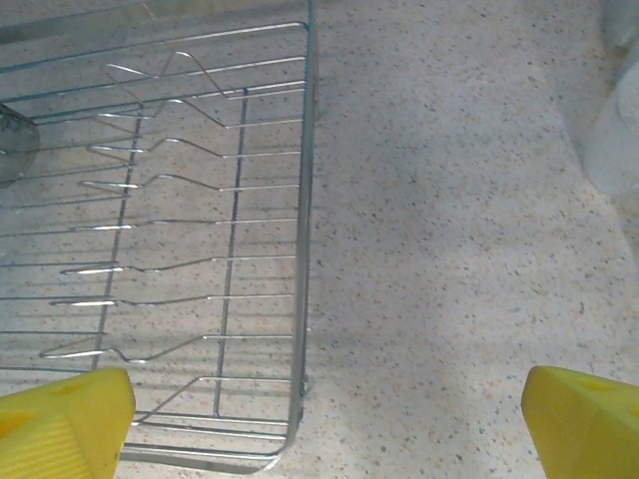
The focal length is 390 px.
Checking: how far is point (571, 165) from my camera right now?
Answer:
approximately 29.8 cm
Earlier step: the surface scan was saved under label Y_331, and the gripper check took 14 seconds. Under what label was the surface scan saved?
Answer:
The surface scan was saved under label Y_331.
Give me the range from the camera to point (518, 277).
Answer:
approximately 28.4 cm
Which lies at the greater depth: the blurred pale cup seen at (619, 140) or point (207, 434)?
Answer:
point (207, 434)
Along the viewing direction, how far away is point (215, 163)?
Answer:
approximately 37.1 cm
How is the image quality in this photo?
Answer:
Slightly soft and grainy
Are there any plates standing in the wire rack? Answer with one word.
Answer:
No
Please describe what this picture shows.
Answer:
A metal wire rack sits on a pale speckled surface, with yellow gripper fingers at the bottom corners and pale objects at the right edge.
